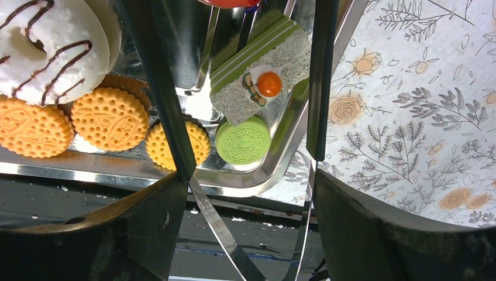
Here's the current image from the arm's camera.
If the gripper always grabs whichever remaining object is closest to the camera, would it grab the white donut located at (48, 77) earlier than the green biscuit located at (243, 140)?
yes
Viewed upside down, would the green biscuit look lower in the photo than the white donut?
no
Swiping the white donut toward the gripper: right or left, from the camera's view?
right
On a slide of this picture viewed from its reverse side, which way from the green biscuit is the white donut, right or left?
right
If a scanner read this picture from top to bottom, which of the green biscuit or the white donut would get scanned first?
the white donut
